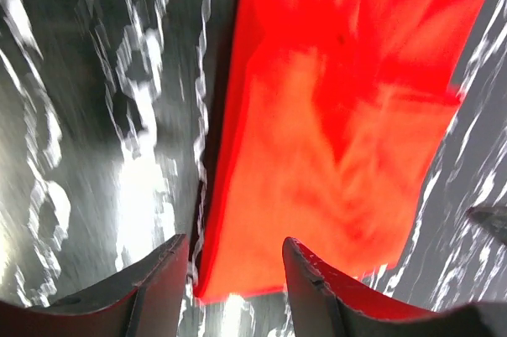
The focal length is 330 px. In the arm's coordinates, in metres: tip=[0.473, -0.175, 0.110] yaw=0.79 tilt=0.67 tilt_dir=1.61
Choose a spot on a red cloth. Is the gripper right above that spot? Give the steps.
Red cloth: pixel (342, 106)
Spot straight below the gripper: (172, 181)
Error right in the image ≈ 0.123 m
Error up in the image ≈ 0.048 m
Image right, in the arm's axes = (cos(yaw), sin(yaw)) = (cos(0.79), sin(0.79)) = (0.704, 0.710)
Image up, in the arm's axes = (-sin(yaw), cos(yaw)) = (-0.710, 0.704)
Move = error right * image right + error up * image up = 0.123 * (0.704, 0.710) + 0.048 * (-0.710, 0.704) = (0.053, 0.121) m
Target = tip + move = (0.473, -0.175) + (0.053, 0.121) = (0.526, -0.054) m
Length of the move = sqrt(0.053^2 + 0.121^2) = 0.132 m
Lined up (within 0.02 m)? 0.132 >= 0.02, so no
